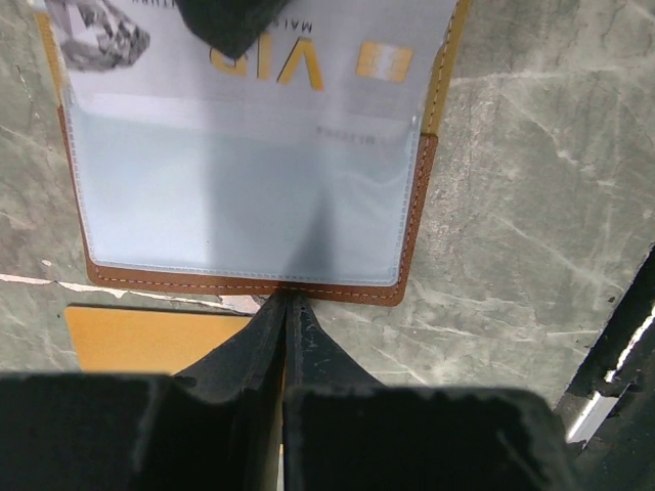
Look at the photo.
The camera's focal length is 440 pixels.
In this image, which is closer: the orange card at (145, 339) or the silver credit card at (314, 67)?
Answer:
The silver credit card.
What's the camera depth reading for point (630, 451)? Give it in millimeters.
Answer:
188mm.
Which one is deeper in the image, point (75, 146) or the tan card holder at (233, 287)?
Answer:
The tan card holder at (233, 287).
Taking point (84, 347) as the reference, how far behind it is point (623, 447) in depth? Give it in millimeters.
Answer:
25mm.
